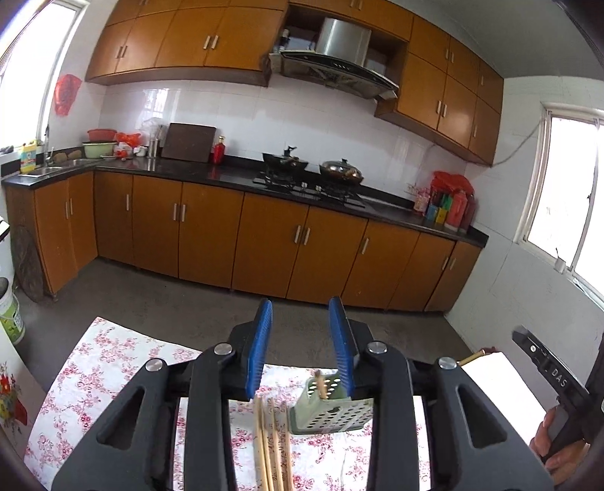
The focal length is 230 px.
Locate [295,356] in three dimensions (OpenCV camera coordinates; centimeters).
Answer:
(-3.6, 61.5, 120.1)

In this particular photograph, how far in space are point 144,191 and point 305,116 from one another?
1.28 m

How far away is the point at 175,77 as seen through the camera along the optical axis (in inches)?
51.10

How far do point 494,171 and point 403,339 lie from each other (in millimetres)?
1665

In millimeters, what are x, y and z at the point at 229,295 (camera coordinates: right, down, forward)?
(-499, 344, 1536)

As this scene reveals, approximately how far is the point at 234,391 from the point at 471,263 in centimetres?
215.9

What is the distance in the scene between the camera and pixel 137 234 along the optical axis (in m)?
1.29

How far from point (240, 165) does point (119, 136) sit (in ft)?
3.73

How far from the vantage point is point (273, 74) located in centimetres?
145.9

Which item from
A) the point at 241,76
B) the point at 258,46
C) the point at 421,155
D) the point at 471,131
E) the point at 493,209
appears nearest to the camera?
the point at 258,46

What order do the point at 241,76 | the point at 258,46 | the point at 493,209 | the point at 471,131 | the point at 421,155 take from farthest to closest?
the point at 421,155, the point at 493,209, the point at 471,131, the point at 241,76, the point at 258,46

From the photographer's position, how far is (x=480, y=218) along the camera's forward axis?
1.65 m

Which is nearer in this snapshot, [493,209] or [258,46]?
[258,46]

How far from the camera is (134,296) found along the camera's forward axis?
120.6 centimetres

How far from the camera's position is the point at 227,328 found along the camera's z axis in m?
1.26

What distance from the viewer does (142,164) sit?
126.4cm

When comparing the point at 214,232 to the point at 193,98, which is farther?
the point at 193,98

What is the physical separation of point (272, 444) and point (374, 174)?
76.60 inches

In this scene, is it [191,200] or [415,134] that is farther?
[415,134]

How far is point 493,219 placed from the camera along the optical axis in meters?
1.50

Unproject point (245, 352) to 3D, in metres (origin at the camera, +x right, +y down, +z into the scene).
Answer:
(-0.021, 0.040, 0.079)

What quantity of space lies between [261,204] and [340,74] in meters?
1.00

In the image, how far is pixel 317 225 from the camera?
1.38 m
